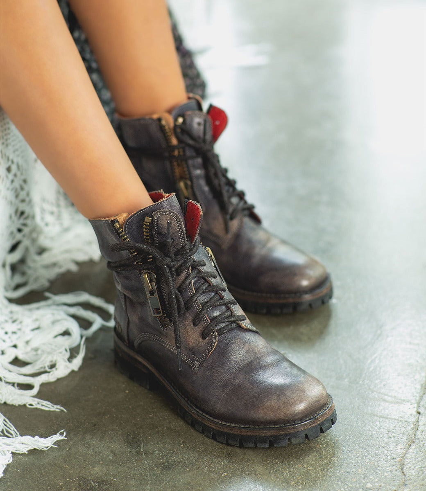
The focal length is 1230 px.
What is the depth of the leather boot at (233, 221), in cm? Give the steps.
Opposite edges: (148, 117), (295, 312)
Physical size ~ 30.4 cm
Size in pixels = sqrt((295 - 148)**2 + (312 - 117)**2) = 244 px
Depth = focal length * physical size / size in pixels = 1230 * 30.4 / 244 = 153.2 cm
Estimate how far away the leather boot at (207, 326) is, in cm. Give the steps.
Opposite edges: (117, 215), (277, 446)
Physical size ~ 30.7 cm
Size in pixels = sqrt((277 - 117)**2 + (446 - 215)**2) = 281 px
Depth = focal length * physical size / size in pixels = 1230 * 30.7 / 281 = 134.4 cm
